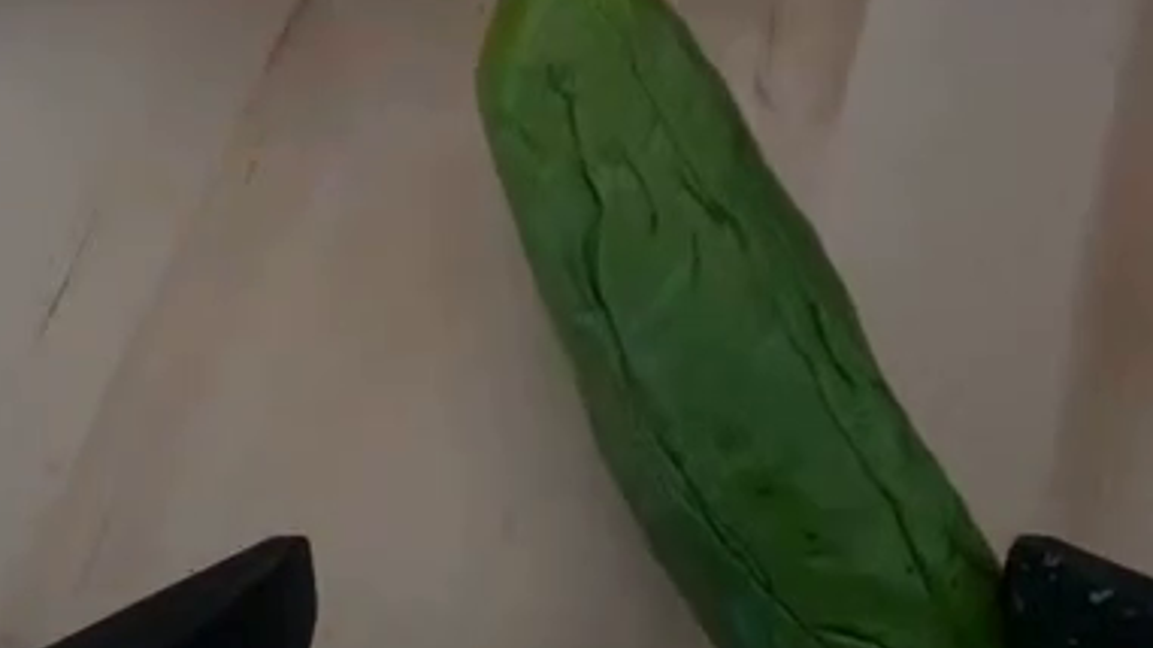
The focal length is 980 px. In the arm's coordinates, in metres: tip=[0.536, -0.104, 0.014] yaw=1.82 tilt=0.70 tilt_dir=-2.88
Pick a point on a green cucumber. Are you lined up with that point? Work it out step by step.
Green cucumber: at (733, 446)
Spot straight below the gripper: (677, 595)
Gap right in the image ≈ 0.005 m
Gap up in the image ≈ 0.012 m
Image right, in the arm's axes = (cos(yaw), sin(yaw)) = (cos(1.82), sin(1.82)) = (-0.247, 0.969)
Image up, in the arm's axes = (-sin(yaw), cos(yaw)) = (-0.969, -0.247)
Move = gap right * image right + gap up * image up = 0.005 * (-0.247, 0.969) + 0.012 * (-0.969, -0.247) = (-0.013, 0.002) m
Goal = tip + move = (0.536, -0.104) + (-0.013, 0.002) = (0.523, -0.102) m
Distance to move = sqrt((-0.013)^2 + 0.002^2) = 0.013 m
Lined up (within 0.02 m)? 0.013 < 0.02, so yes
